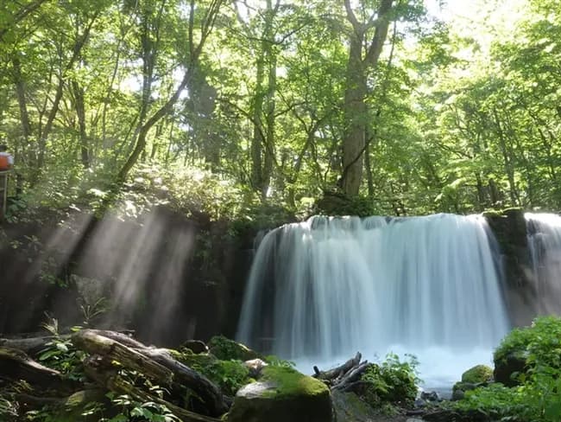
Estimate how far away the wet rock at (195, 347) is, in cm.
612.5
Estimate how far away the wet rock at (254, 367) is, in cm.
569.5
